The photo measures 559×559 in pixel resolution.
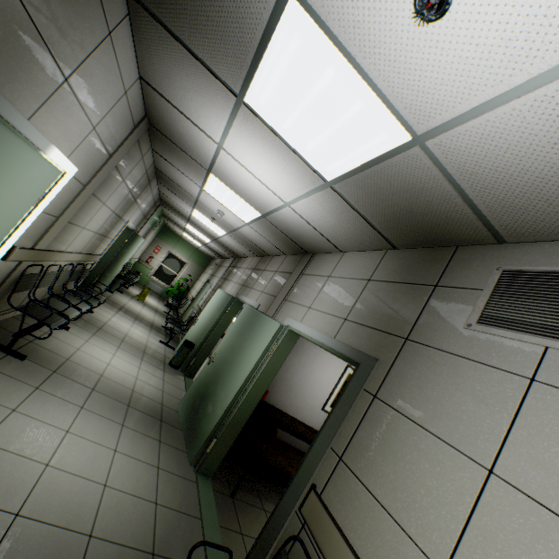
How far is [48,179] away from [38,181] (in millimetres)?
145

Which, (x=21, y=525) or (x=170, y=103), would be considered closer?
(x=21, y=525)

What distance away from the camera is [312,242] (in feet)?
13.7

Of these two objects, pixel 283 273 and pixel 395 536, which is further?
pixel 283 273

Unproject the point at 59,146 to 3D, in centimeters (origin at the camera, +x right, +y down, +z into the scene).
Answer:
(-193, -118, 253)

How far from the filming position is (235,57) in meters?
1.92

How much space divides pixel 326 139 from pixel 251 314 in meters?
3.15

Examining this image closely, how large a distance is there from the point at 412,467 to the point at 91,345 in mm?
5203

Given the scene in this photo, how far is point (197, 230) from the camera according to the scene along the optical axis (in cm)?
980

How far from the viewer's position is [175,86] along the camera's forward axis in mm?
2667

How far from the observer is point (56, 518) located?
205cm

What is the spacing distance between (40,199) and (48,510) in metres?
2.62

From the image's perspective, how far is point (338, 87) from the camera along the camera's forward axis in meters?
1.66

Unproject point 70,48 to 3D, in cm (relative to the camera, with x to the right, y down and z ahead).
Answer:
(-140, -155, 192)

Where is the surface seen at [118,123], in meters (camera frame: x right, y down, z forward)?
(-1.80, -1.74, 3.20)

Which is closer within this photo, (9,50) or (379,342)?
(9,50)

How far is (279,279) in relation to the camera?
5.21 metres

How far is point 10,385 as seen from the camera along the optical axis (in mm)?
2960

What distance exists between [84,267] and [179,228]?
22.2ft

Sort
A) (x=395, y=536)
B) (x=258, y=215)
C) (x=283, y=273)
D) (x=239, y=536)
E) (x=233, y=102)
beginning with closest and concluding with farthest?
(x=395, y=536) → (x=233, y=102) → (x=239, y=536) → (x=258, y=215) → (x=283, y=273)

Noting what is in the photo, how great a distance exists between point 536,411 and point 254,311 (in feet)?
12.1

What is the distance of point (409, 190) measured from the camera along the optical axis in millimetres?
2062

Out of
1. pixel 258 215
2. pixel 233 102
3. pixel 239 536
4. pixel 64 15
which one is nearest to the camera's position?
pixel 64 15
